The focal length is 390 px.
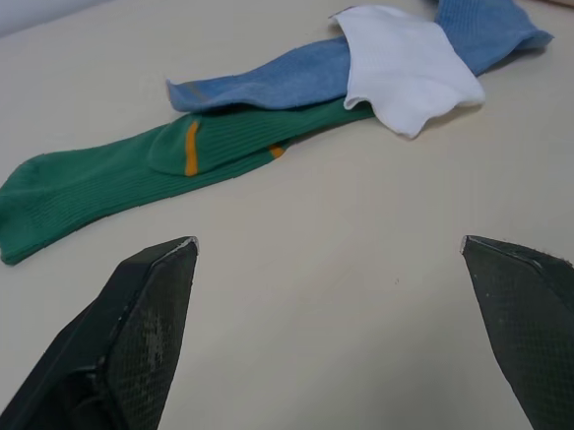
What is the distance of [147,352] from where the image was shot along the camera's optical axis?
0.224ft

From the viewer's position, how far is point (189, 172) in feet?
0.840

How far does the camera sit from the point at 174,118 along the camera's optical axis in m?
0.309

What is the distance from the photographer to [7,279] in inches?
9.00

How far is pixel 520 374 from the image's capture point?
77 mm

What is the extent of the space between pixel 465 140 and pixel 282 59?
0.155 metres

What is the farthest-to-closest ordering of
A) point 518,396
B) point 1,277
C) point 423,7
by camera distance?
point 423,7 → point 1,277 → point 518,396

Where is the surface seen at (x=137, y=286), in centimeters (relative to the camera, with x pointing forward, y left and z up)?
(6.9, 2.6, -1.3)

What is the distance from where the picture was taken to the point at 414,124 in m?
0.267

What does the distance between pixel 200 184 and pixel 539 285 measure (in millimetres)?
218

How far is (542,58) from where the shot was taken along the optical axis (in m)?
0.316

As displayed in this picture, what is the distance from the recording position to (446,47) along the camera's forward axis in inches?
11.76

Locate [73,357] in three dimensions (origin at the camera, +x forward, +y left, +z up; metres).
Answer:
(0.058, 0.032, -0.021)

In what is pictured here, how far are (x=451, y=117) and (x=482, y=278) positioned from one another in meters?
0.223

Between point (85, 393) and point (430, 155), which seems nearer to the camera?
point (85, 393)

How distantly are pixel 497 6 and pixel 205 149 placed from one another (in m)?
0.294

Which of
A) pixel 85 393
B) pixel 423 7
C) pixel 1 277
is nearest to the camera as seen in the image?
pixel 85 393

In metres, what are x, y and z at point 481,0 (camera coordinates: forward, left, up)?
(0.341, -0.177, 0.195)

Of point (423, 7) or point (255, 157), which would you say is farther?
point (423, 7)

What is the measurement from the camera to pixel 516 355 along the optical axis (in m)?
0.078

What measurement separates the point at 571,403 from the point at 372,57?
27.3 centimetres

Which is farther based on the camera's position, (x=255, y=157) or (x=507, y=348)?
(x=255, y=157)

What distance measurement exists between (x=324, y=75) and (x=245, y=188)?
11.3 centimetres
